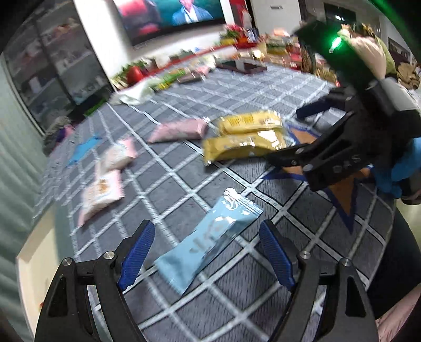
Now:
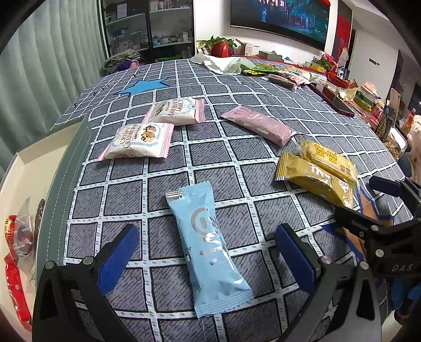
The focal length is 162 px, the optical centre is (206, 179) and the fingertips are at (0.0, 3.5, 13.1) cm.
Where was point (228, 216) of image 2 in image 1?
[182, 212]
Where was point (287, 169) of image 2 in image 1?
[211, 153]
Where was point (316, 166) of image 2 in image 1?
[235, 136]
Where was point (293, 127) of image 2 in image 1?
[208, 116]
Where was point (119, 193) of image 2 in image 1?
[106, 239]
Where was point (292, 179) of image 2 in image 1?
[218, 158]
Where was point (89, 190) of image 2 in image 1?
[86, 249]
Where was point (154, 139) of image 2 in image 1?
[109, 188]
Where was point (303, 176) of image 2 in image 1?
[224, 151]
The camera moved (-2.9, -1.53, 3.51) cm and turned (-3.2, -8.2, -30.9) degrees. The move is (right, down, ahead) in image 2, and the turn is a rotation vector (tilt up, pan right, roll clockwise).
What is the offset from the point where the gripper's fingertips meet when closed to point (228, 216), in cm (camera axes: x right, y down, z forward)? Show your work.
In image 1: (182, 212)
Lens distortion: small
Without the rotation = (182, 212) rotated by (3.2, 8.2, 30.9) degrees = (194, 192)
Parallax in x = 194 - 228 = -34 px
Pixels from centre = 194 - 206 = -12 px
Depth = (focal length · move right - pixels from centre · move ahead) / parallax = (162 · (-2.9) - (-12) · 3.51) / (-34) = (-469.8 - (-42.12)) / (-34) = -427.68 / (-34) = 12.6 cm
Right of the camera ≈ 1.8 cm
Down from the camera ≈ 3.0 cm
From the fingertips = (right, down, depth) - fingertips = (1.8, 3.0, 12.6) - (0.0, 3.5, 13.1) = (1.8, -0.5, -0.5) cm
Between the fingers? yes
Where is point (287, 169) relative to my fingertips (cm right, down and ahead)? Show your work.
In image 1: (211, 153)
Lens distortion: too large to triangulate
Estimated depth ≈ 13.5 cm
Right of the camera ≈ 7.5 cm
Down from the camera ≈ -0.9 cm
From the fingertips = (right, down, depth) - fingertips = (7.5, -0.9, 13.5) - (0.0, 3.5, 13.1) = (7.5, -4.4, 0.4) cm
Between the fingers? no
